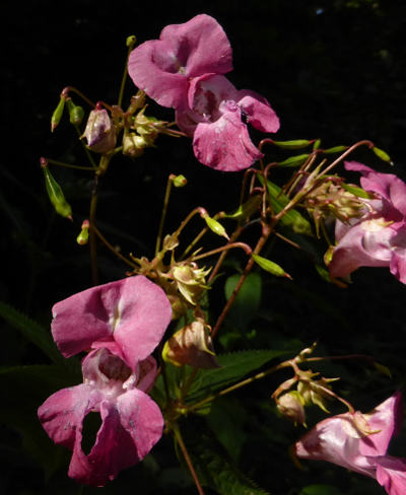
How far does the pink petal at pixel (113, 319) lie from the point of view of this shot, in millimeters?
The pink petal at pixel (113, 319) appears at a camera distance of 173 millimetres.
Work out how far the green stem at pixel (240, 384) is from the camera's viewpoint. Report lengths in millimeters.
Seen from the camera, the green stem at pixel (240, 384) lies at a depth of 198 millimetres.
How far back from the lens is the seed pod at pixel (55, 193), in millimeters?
The distance between the lens and the seed pod at pixel (55, 193) is 177 millimetres.
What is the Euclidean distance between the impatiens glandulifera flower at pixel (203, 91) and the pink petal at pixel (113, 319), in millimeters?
The distance separating the impatiens glandulifera flower at pixel (203, 91) and the pink petal at pixel (113, 319) is roughly 55 millimetres.
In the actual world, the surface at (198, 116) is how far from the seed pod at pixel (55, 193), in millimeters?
The straight-line distance between the surface at (198, 116) and the seed pod at pixel (55, 193) is 36 millimetres.
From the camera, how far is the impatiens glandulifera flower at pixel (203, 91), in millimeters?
The impatiens glandulifera flower at pixel (203, 91) has a depth from the camera of 194 millimetres.
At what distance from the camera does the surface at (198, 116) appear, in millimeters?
The surface at (198, 116) appears at a camera distance of 191 millimetres.
